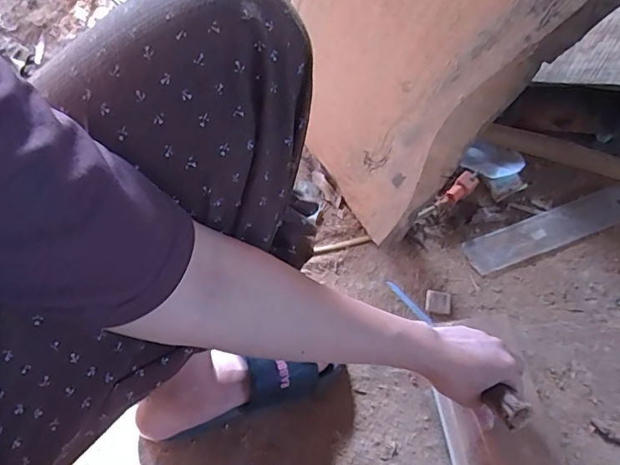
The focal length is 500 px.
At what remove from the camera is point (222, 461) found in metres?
0.597

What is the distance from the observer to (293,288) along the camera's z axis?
14.28 inches

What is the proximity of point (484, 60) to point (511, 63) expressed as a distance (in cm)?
3.2

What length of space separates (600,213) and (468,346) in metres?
0.402

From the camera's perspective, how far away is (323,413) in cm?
60.9

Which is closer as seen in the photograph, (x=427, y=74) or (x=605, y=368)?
(x=427, y=74)

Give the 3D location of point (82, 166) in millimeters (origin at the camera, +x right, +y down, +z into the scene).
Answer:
(-109, -32, 243)

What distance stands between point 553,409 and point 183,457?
1.481 feet

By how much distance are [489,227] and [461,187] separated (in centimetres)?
7.2

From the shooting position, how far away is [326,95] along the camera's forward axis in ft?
2.417

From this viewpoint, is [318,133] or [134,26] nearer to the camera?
[134,26]

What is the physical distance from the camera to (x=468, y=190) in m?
0.745

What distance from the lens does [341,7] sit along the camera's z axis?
0.671m

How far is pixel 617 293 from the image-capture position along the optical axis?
0.675 meters

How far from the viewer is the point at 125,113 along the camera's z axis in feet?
0.959

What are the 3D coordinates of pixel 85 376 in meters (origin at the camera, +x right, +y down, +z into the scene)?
(-0.155, 0.100, 0.349)

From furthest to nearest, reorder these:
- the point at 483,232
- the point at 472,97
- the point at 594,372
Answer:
the point at 483,232, the point at 594,372, the point at 472,97

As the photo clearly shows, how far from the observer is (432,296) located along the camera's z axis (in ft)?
2.230

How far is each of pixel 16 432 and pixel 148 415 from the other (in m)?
0.214

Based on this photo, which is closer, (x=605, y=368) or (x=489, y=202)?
(x=605, y=368)

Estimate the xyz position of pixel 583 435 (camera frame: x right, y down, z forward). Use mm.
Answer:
(327, 242, 592)

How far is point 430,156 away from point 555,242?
10.32 inches

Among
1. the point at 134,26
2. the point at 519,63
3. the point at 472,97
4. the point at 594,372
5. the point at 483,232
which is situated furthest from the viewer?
the point at 483,232
